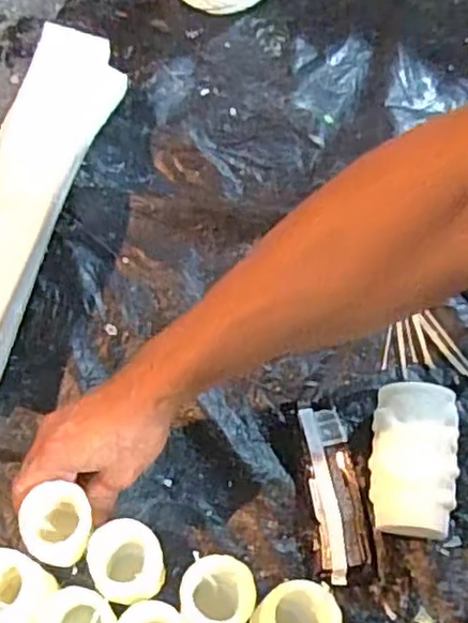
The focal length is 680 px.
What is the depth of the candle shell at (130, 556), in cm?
53.2
